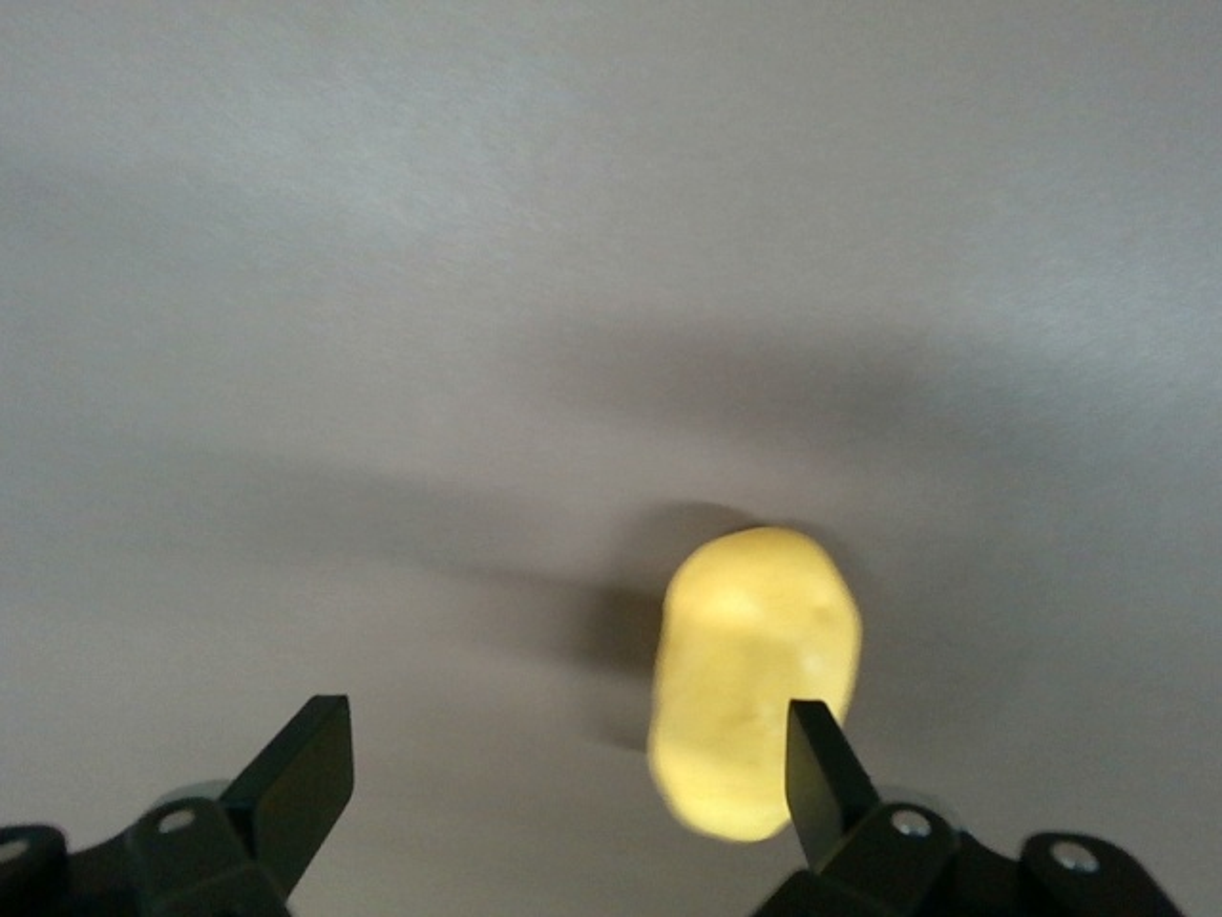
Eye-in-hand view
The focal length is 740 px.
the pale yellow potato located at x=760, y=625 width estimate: 2 inches
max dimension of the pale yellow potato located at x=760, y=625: 3 inches
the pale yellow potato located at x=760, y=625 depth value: 7 inches
